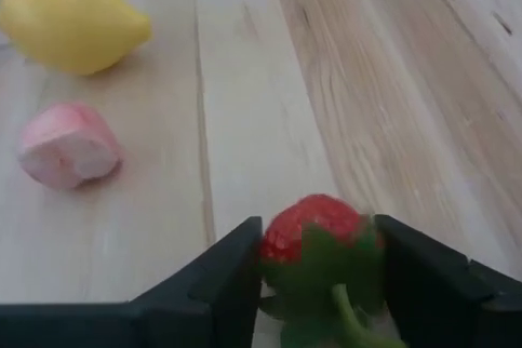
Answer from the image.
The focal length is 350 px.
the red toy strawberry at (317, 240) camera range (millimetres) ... 86
